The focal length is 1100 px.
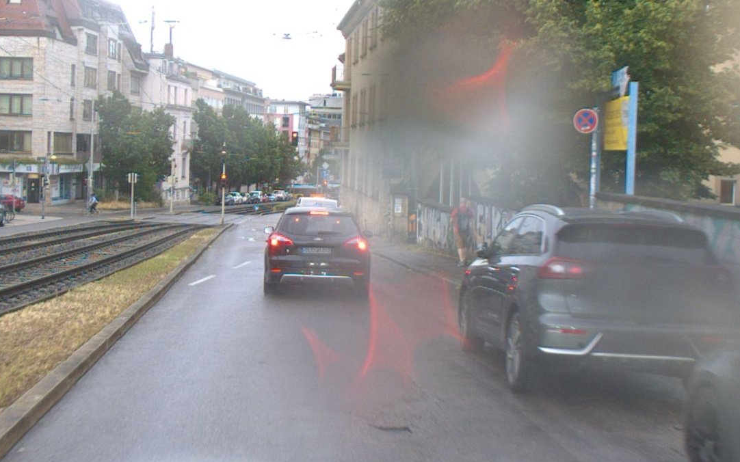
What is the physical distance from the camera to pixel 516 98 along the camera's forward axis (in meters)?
26.3

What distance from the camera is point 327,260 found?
1770 centimetres

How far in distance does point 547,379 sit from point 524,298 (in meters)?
0.64

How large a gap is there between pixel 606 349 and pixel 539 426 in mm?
844

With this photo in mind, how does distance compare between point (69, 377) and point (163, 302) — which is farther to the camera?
point (163, 302)

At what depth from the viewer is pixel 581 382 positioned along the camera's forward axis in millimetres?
8873

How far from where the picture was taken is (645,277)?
8.92 metres

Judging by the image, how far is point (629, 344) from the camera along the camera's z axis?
8.86 m

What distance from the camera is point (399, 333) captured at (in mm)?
13428

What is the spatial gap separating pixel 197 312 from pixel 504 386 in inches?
264

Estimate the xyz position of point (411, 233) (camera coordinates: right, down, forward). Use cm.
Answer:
(181, 11, 4851)

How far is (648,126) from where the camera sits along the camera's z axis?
2439cm

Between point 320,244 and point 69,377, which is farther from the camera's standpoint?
point 320,244

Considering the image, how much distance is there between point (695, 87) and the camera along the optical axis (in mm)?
24995

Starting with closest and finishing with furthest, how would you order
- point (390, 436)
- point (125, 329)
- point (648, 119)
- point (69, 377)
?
point (390, 436)
point (69, 377)
point (125, 329)
point (648, 119)

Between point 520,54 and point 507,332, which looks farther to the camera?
point 520,54

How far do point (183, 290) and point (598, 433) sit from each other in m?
12.2

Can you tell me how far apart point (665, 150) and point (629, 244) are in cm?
1815

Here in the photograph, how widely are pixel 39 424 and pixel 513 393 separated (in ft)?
12.6

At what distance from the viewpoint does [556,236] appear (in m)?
8.91

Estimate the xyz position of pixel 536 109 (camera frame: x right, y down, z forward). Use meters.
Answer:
(3.69, -2.59, 24.62)

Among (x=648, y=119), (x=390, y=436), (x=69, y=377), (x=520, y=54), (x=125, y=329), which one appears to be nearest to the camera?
(x=390, y=436)

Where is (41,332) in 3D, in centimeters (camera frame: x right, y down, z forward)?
(-333, 98, 1111)
